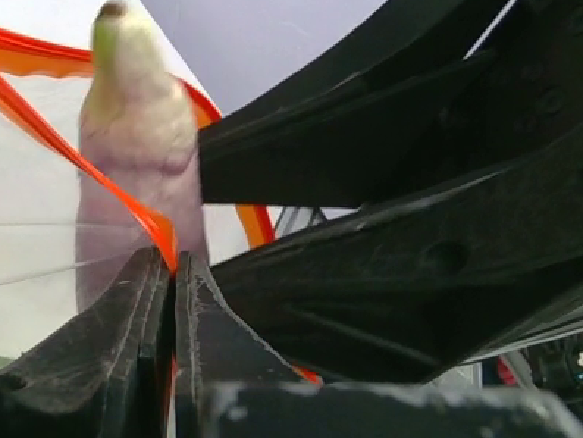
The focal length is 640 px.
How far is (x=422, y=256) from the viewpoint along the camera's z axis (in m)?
0.144

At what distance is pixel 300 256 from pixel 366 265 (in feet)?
0.053

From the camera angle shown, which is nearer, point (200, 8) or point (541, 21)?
point (541, 21)

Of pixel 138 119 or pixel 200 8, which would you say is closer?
pixel 138 119

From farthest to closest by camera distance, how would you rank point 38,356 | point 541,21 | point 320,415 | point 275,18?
1. point 275,18
2. point 541,21
3. point 38,356
4. point 320,415

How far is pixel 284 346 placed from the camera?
0.573 feet

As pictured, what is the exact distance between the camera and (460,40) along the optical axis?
16.4 centimetres

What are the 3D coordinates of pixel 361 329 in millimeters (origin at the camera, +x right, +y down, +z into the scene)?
(17, 28, 170)

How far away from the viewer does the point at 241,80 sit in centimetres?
81.3

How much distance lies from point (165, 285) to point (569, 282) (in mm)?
82

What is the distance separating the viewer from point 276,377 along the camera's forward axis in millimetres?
78

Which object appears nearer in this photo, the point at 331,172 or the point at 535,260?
the point at 535,260

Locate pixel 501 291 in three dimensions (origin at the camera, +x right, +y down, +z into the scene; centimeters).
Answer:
(4.6, 1.6, 15.3)

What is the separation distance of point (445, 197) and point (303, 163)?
0.186ft

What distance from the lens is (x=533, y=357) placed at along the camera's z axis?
1.537 metres

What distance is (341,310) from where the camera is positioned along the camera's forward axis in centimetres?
16.6

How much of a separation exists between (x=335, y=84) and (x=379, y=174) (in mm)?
42

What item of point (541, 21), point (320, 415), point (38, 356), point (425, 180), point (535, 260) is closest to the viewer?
point (320, 415)

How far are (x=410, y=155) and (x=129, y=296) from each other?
0.114 m

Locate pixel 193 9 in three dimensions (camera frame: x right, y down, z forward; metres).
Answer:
(-0.123, -0.260, 0.771)

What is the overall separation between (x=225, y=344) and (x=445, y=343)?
9.4 cm

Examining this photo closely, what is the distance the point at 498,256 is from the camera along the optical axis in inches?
5.33

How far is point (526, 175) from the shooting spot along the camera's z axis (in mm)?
135
